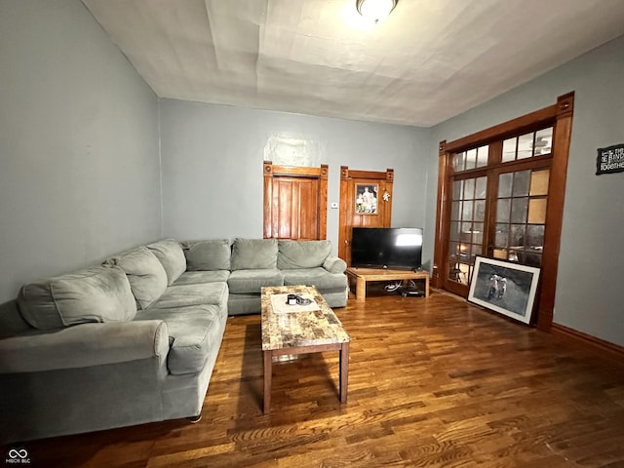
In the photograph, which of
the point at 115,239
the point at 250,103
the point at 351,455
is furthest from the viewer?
the point at 250,103

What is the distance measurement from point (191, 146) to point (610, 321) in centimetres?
508

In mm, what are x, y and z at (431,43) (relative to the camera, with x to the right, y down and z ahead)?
(1055, -1683, 2162)

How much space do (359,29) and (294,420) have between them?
2.91 m

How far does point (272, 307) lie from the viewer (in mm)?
2080

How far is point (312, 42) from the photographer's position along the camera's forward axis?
2.20 m

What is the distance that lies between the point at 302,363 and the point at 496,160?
11.7 feet

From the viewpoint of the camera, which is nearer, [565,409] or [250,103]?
[565,409]

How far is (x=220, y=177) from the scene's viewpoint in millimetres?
3734

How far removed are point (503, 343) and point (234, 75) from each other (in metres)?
4.04

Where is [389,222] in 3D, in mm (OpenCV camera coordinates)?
(1397, -202, 4414)

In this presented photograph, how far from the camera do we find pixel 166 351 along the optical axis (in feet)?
4.55

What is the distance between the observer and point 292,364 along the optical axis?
2.02 metres

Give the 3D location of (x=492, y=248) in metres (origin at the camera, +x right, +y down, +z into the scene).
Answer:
(2.52, 0.20, 3.41)

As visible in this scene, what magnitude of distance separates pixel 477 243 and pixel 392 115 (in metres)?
2.34

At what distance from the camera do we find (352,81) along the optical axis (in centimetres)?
287

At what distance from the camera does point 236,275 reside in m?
3.10

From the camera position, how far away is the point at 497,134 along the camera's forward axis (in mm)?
3172

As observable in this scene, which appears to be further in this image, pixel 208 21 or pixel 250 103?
pixel 250 103

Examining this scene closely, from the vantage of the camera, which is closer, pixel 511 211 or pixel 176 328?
pixel 176 328

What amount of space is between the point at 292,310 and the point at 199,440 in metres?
0.95

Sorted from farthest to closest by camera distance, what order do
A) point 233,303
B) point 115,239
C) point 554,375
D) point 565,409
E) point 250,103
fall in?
point 250,103 > point 233,303 > point 115,239 > point 554,375 > point 565,409

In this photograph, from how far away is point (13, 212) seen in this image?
134cm
